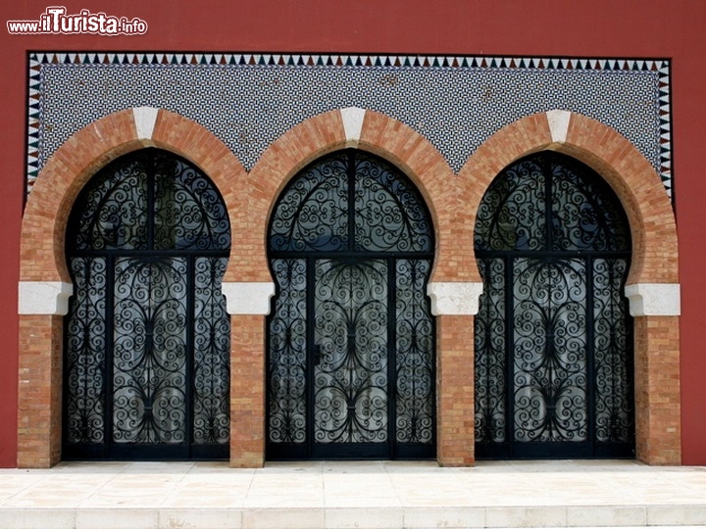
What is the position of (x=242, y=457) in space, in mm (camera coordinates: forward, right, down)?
(9930, -1173, 2059)

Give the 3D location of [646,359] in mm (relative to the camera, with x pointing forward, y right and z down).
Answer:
(10188, 3204, 1032)

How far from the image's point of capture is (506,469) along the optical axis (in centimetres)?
993

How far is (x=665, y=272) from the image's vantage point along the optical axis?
33.7 ft

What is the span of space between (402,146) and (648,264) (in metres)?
2.99

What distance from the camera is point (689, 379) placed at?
1023 cm

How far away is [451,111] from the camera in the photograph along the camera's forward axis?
10.3 metres

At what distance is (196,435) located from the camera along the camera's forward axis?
10.4 m

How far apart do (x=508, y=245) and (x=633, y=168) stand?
1600 millimetres

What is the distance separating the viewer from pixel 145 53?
10234 millimetres

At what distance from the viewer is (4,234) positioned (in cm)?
1004

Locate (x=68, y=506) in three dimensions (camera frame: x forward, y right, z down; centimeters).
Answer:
(814, -248, 212)

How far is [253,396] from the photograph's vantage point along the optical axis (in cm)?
993

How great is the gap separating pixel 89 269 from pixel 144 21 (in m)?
2.81

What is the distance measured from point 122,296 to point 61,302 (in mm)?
664

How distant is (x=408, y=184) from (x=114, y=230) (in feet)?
11.0

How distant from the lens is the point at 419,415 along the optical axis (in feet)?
34.3

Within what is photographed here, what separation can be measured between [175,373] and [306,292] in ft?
5.62
